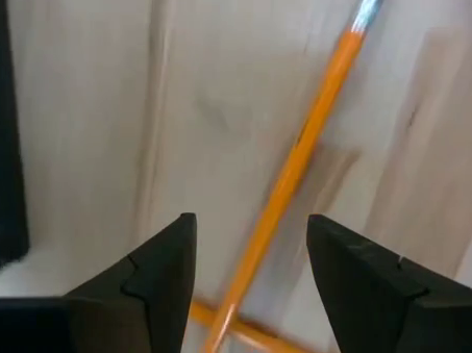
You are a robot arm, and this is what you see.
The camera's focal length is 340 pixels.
Guess how far the orange pencils at x=304, y=157 is from the lens. Round it. Tell me briefly. -> The camera is 0.14 meters from the orange pencils at x=304, y=157.
Can you see if the orange pencils at x=304, y=157 is left of the fingertips? -> no
